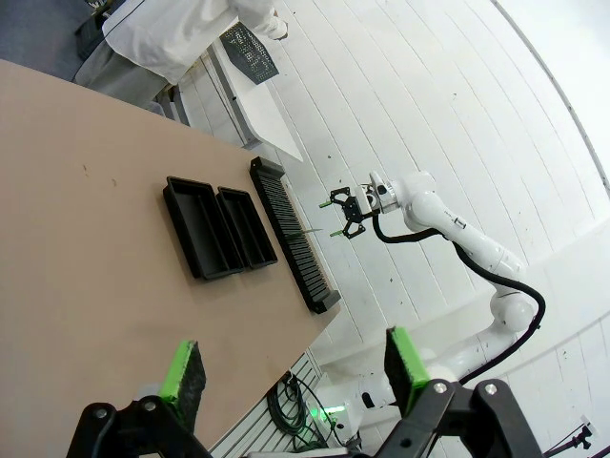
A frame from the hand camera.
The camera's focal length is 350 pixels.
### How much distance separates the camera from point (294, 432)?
about 0.81 m

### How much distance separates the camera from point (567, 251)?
about 1.63 m

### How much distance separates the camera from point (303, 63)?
about 2.25 m

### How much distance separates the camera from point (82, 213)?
about 0.39 m

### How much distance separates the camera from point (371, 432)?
about 1.99 m

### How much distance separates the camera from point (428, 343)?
about 1.94 m

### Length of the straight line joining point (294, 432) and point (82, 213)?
about 0.74 m

